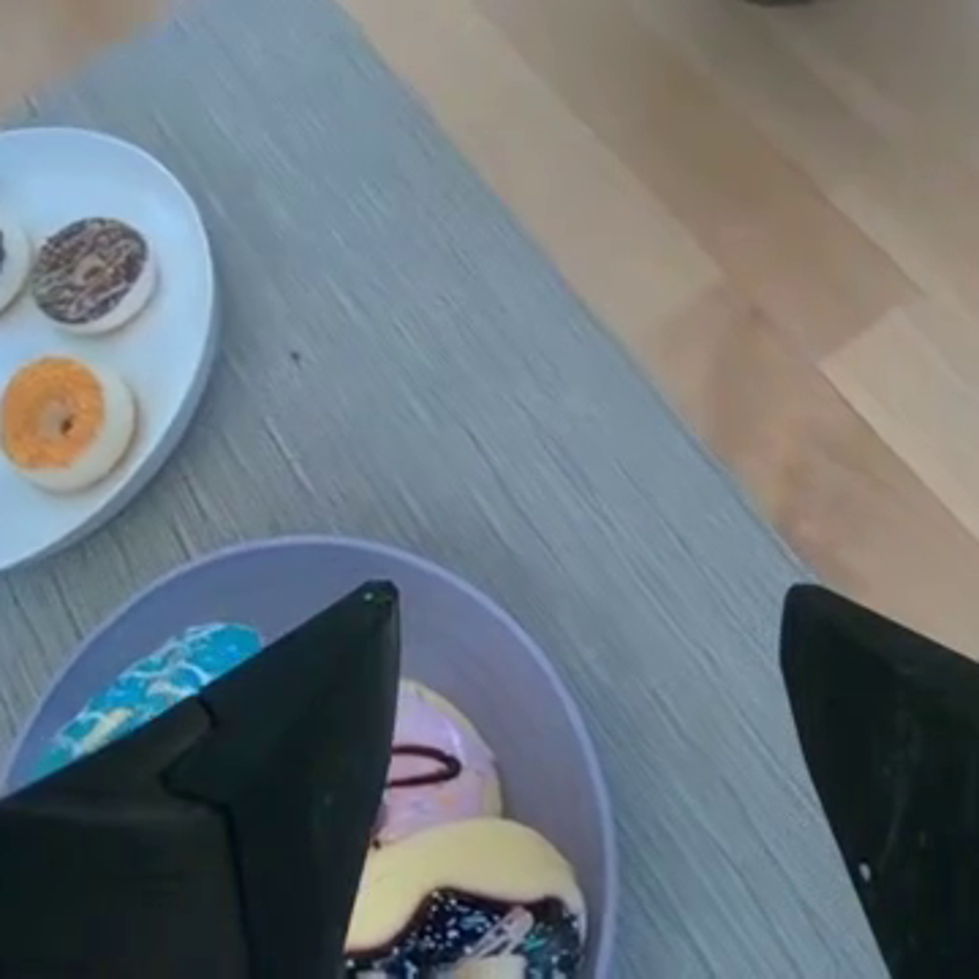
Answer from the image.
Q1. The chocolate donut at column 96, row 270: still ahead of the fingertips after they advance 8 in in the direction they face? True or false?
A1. True.

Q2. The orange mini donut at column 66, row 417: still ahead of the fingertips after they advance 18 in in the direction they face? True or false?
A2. False.

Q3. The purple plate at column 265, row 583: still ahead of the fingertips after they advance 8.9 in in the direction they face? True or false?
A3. False.

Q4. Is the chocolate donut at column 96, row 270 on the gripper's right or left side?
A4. Left.

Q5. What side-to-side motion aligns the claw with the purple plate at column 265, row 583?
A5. Left 9.9 cm.

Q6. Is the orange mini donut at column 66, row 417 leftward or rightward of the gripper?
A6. Left.

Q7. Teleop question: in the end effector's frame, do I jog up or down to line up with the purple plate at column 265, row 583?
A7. Down.

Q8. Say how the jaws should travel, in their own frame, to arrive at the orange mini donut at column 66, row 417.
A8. Left 18.2 cm, then down 3.3 cm, then forward 22.1 cm.

